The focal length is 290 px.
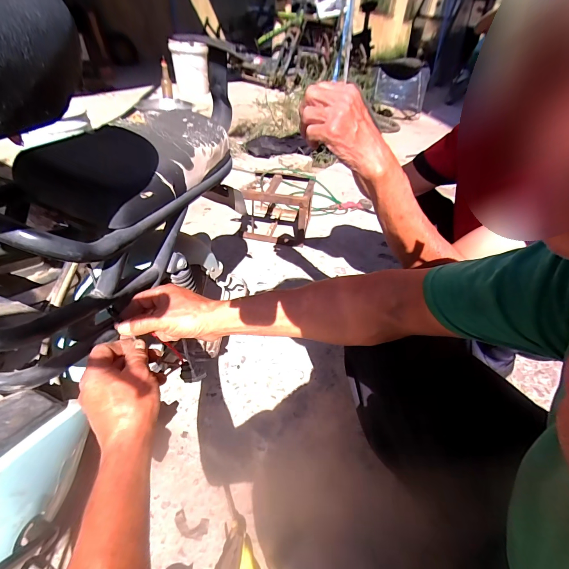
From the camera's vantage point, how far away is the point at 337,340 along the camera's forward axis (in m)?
0.382

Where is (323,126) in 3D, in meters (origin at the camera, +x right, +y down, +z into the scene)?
(0.051, -0.205, 0.380)

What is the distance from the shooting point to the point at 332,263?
1176mm

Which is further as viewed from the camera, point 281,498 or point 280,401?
point 280,401

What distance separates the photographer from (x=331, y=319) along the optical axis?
370 millimetres

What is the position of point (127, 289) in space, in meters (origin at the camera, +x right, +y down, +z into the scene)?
(-0.206, 0.007, 0.383)

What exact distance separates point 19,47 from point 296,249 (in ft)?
3.561

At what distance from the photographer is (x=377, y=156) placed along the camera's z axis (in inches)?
15.40

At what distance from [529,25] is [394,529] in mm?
785

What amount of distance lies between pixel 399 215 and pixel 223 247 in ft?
2.966

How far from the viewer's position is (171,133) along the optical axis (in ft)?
1.426

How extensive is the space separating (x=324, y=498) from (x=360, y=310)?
1.447ft

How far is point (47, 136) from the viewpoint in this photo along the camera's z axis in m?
1.104

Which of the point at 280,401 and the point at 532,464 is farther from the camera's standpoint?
the point at 280,401

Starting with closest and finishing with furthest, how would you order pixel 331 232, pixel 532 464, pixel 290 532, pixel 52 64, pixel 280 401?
pixel 52 64, pixel 532 464, pixel 290 532, pixel 280 401, pixel 331 232

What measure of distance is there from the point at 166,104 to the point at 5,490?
2393 millimetres

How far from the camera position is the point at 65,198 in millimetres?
333

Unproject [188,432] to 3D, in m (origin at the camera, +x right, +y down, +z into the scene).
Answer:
(-0.212, 0.328, 0.644)

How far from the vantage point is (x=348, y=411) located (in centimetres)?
70.2

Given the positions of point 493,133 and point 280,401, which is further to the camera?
point 280,401

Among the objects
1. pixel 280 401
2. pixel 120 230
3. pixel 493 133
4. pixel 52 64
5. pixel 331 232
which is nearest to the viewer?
pixel 52 64

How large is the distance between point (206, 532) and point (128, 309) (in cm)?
43.3

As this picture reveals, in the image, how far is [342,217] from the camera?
4.867 feet
